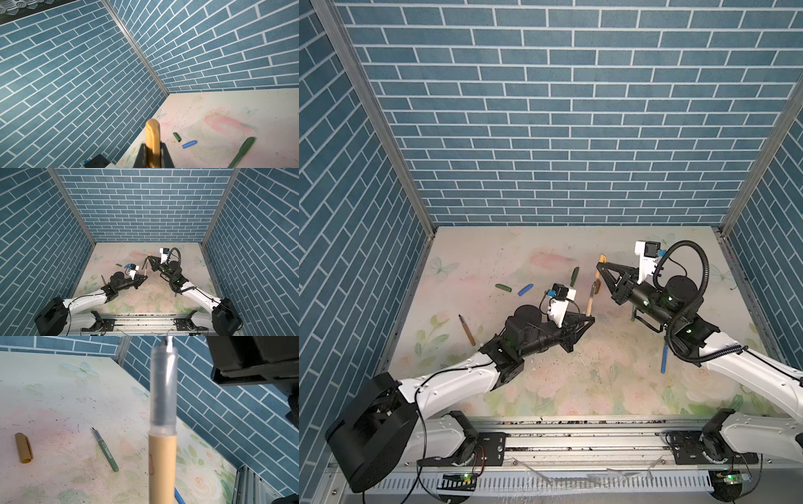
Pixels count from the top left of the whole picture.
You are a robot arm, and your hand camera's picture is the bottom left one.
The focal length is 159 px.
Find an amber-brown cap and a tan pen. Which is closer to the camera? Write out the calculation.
Amber-brown cap: at (23, 448), depth ≈ 27.5 cm
Tan pen: at (163, 473), depth ≈ 6.4 cm
Depths: 6.4 < 27.5
Closer: tan pen
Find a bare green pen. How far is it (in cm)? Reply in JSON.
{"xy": [107, 451], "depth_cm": 35.6}
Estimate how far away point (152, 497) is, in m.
0.07
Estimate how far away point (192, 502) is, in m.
0.39
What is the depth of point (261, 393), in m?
0.56
